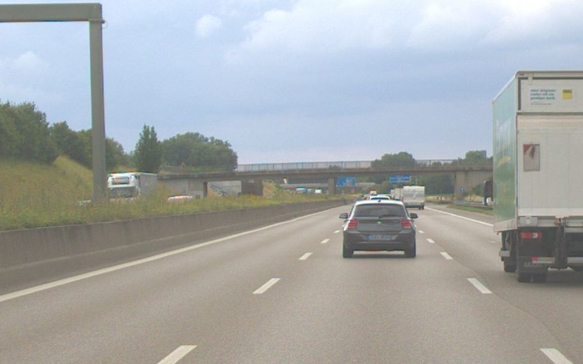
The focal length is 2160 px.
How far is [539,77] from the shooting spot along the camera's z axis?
3350 centimetres

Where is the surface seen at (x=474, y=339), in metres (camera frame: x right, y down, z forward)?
(1.87, 1.60, 21.90)

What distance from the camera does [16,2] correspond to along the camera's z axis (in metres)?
65.9

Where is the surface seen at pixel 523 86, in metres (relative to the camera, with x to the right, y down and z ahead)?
(4.08, -1.67, 37.89)

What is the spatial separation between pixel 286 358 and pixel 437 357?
1365mm

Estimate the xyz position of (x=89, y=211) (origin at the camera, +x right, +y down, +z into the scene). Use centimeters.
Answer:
(-429, 62, 4628)

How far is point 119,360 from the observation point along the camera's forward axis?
19.3 m

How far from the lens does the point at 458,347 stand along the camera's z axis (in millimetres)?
20896

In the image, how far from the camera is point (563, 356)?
1979cm

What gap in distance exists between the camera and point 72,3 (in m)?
65.8

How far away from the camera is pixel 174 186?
71918mm

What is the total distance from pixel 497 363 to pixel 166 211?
138 feet

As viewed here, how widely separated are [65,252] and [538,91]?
11241mm

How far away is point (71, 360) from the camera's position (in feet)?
63.2

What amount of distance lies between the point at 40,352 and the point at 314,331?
13.4ft

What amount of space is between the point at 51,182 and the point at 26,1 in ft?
49.2

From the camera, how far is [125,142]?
65.8 metres

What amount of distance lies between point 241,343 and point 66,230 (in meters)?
20.4
